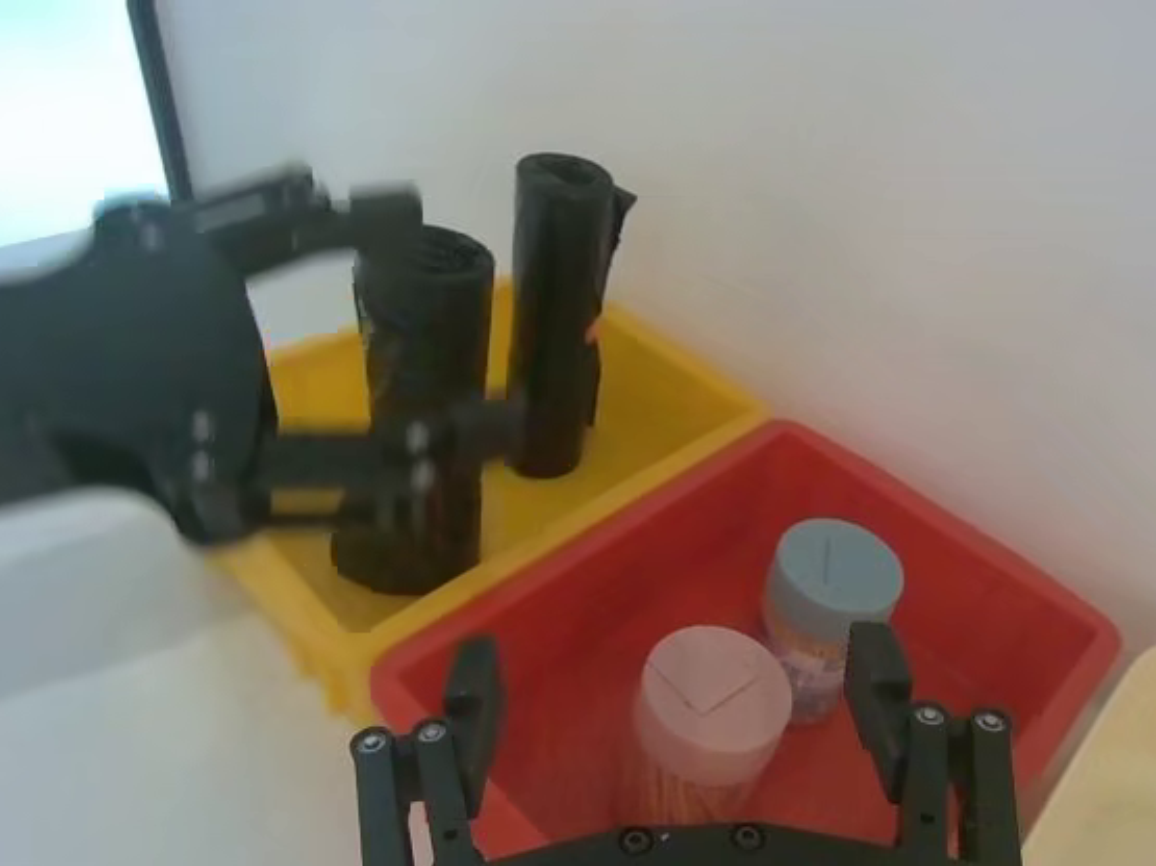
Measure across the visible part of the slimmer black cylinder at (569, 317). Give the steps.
True span ~ 16.0 cm
Edges: (563, 472), (576, 156)
Span in pixels = sqrt((576 - 563)**2 + (472 - 156)**2) = 316 px
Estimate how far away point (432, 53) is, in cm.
50.4
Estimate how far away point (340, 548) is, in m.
0.368
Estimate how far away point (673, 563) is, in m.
0.377
